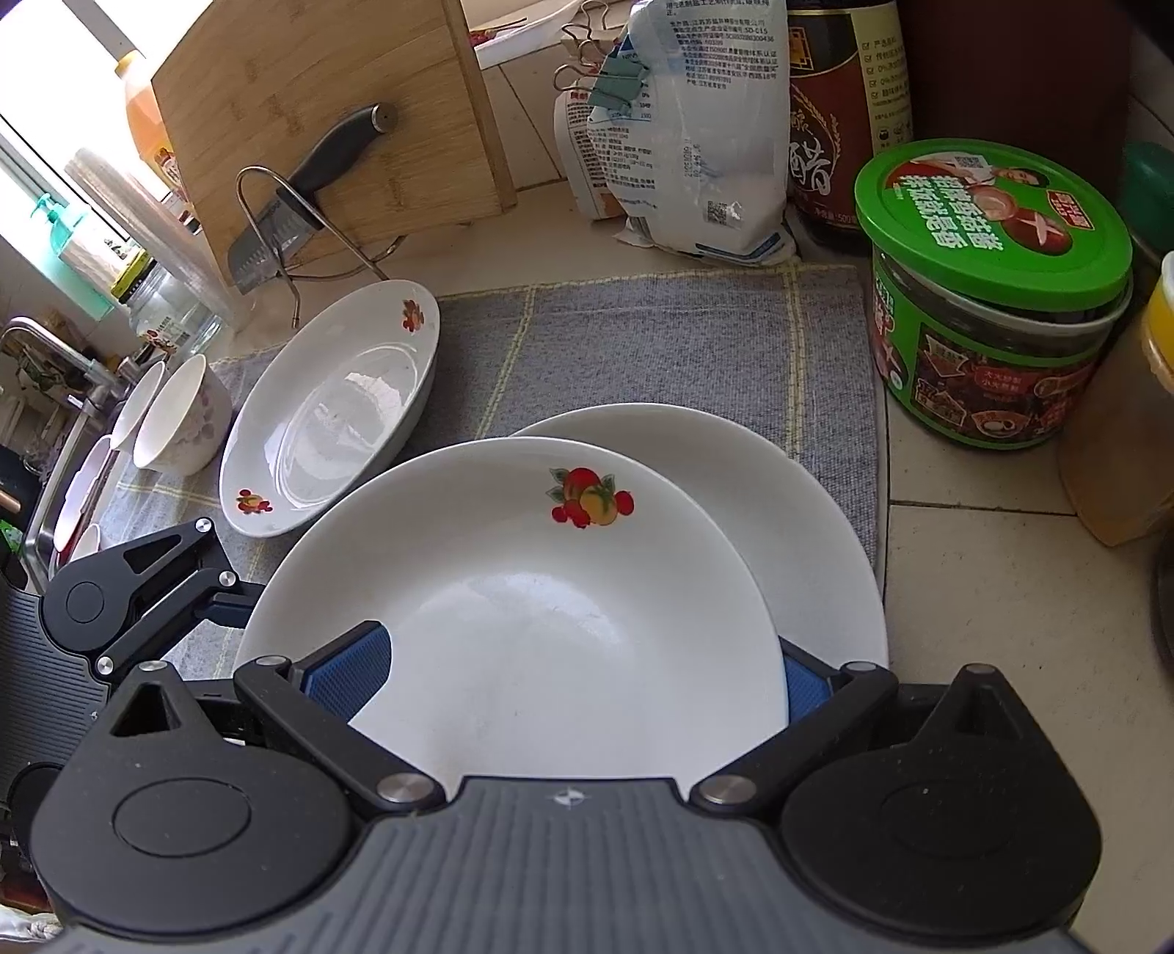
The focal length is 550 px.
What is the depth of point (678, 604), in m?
0.137
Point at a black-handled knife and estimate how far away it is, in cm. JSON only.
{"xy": [309, 191], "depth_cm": 28.5}
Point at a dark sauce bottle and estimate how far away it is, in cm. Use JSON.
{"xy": [844, 111], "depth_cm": 15.6}
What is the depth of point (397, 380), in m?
0.305
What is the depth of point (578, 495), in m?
0.156
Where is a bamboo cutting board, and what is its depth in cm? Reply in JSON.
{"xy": [323, 125], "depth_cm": 26.3}
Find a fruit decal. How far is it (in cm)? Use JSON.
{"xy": [594, 502], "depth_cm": 15.4}
